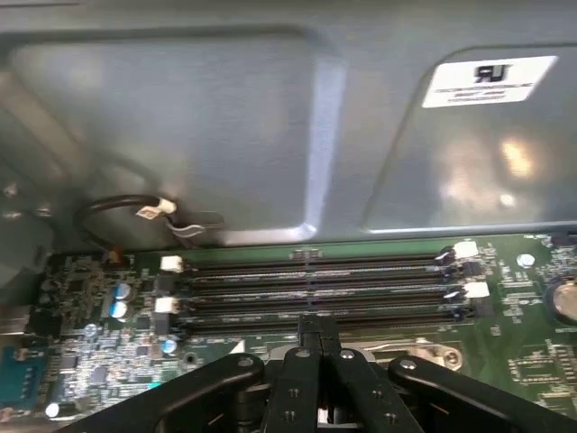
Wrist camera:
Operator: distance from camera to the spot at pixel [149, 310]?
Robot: It's 18.1 cm away.
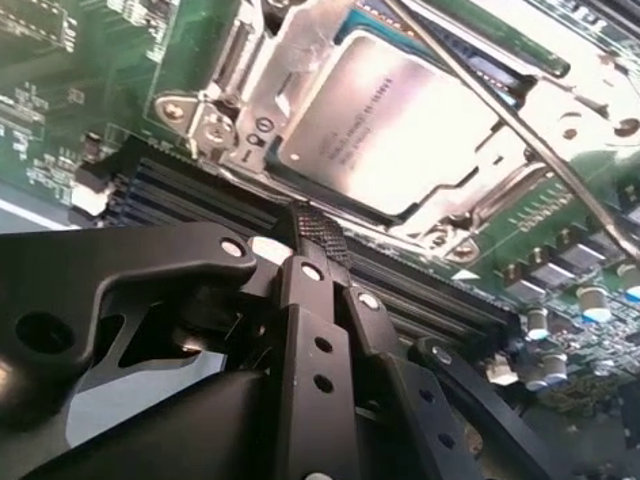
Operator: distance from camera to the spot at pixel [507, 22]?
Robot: It's 11.0 cm away.
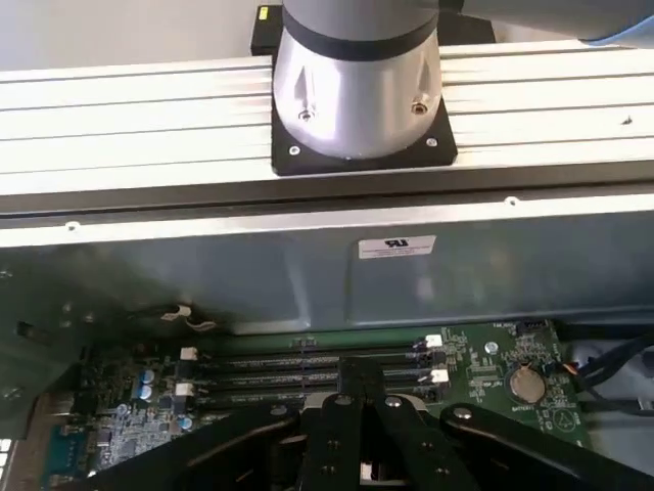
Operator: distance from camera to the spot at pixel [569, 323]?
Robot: It's 26.7 cm away.
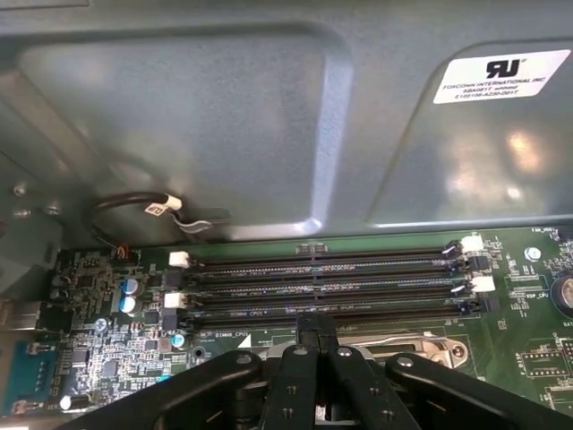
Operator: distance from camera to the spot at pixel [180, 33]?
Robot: It's 7.9 cm away.
